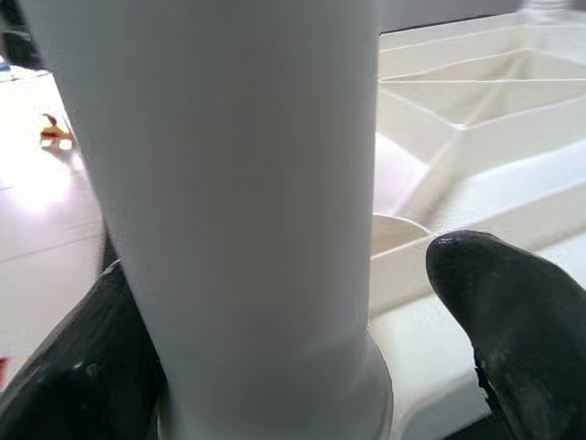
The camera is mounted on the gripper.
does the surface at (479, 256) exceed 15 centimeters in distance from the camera no
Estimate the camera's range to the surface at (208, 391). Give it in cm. Estimated at 6.6 centimeters.
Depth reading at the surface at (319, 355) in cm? The camera is 6.6 centimeters from the surface at (319, 355).
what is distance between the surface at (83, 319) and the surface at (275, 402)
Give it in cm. Roughly 3.3 centimeters.
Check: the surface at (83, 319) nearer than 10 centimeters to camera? yes
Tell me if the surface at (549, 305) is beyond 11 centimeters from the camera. no
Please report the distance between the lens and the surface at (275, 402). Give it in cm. Its depth is about 6.6 centimeters.
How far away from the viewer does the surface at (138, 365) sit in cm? Close to 6.2 centimeters.
